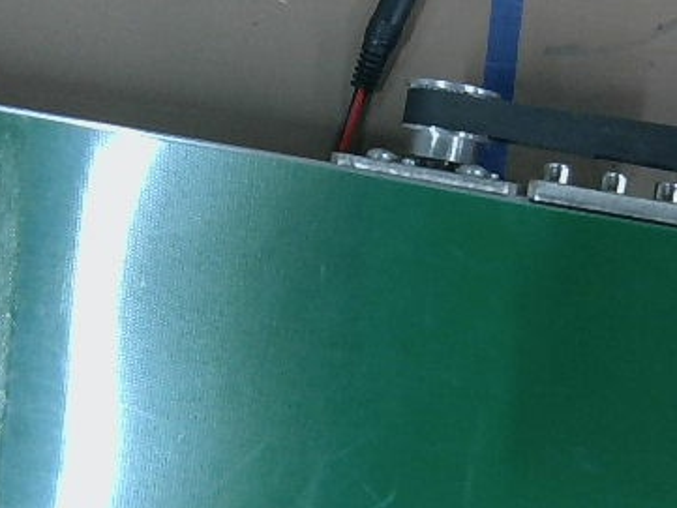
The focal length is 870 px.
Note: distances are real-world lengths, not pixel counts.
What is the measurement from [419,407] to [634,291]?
0.063 meters

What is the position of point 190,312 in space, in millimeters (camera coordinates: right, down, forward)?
(-40, 16, 237)

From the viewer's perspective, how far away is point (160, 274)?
0.780 feet

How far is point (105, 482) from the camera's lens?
0.802 ft

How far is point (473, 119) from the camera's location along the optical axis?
0.790 feet

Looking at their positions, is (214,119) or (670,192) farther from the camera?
(214,119)

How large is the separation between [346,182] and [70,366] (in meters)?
0.093

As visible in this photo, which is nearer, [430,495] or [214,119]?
[430,495]

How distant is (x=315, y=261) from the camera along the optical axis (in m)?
0.229

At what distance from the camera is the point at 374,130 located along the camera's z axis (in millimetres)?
293

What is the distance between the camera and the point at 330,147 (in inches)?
11.68

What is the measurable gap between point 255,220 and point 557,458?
100 mm

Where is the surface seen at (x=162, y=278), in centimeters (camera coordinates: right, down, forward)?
(-4.7, 0.7, 23.8)

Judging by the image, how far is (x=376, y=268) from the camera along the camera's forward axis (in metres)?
0.225

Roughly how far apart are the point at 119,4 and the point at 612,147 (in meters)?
0.179

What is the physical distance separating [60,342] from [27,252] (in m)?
0.026

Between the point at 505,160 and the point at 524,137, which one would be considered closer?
the point at 524,137

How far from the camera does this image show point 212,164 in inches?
9.16

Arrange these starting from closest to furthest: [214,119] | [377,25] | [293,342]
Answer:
[293,342], [377,25], [214,119]

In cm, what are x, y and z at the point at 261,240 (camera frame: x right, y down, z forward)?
(-2.0, -0.3, 23.1)

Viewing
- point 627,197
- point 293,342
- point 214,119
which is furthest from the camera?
point 214,119

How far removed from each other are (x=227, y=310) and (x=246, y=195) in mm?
31

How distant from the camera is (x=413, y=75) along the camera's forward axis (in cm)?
29.0
